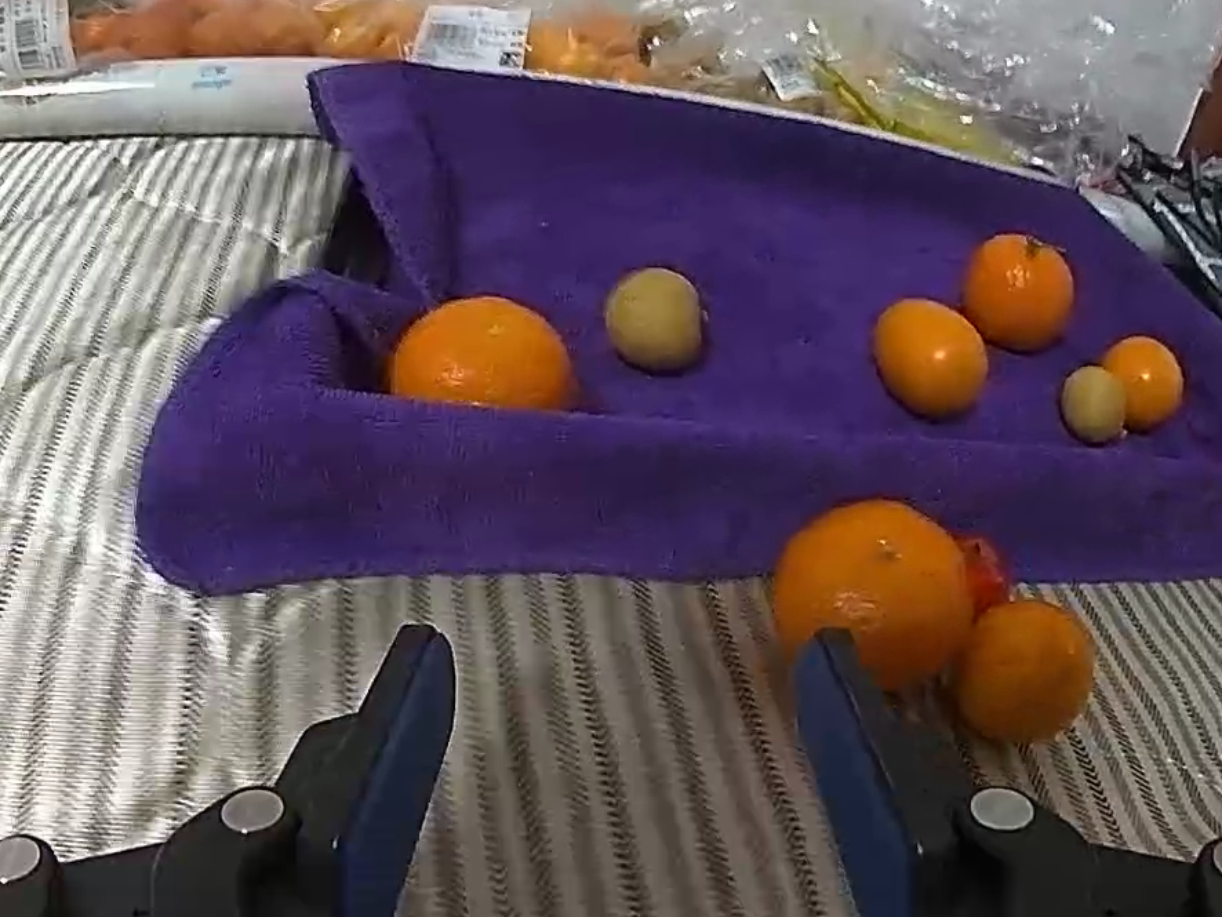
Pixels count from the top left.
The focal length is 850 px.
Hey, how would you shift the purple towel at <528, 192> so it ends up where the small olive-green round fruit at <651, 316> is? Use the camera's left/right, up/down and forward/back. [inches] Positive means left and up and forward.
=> [-1.7, -2.2, -3.1]
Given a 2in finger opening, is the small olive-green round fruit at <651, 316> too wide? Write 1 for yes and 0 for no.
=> 0
